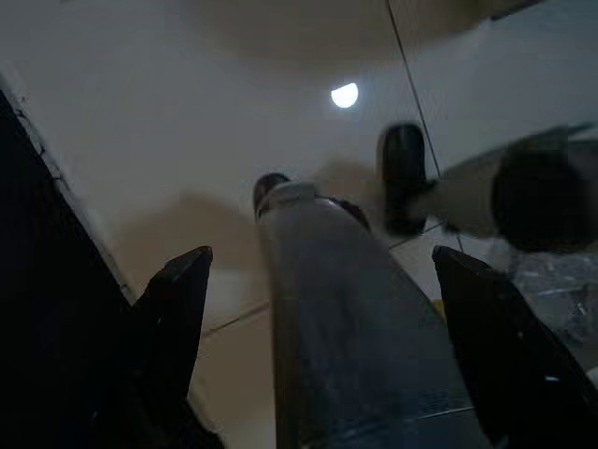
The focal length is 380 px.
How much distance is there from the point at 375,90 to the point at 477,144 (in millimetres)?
194

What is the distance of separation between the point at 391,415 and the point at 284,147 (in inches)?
20.23

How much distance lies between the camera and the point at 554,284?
0.621 metres

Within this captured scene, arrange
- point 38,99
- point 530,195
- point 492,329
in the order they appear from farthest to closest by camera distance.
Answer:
point 38,99 → point 530,195 → point 492,329

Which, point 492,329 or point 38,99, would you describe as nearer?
point 492,329

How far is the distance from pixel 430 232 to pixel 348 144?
20.9 cm

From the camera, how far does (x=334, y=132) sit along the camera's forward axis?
0.587 metres

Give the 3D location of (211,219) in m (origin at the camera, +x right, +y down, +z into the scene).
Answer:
(-0.138, -0.010, 0.587)

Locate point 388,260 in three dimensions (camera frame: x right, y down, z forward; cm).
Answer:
(4.1, 1.6, 17.7)

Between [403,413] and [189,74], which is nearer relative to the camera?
[403,413]

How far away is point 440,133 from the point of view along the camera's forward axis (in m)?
0.606

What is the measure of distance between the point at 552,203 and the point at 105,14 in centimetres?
57.2

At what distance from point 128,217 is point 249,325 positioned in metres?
0.259

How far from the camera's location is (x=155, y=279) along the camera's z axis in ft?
0.289

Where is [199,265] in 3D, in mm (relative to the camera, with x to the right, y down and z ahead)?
(-27, 11, 102)

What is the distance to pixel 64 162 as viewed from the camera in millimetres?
537

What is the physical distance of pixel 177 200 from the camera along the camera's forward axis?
576 mm

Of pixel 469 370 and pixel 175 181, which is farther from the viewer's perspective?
pixel 175 181

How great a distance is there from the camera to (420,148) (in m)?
0.606

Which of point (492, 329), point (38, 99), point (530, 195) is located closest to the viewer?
point (492, 329)

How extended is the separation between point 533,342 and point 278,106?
54.0 centimetres

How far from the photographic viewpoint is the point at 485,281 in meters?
0.085

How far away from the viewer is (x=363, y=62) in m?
0.570
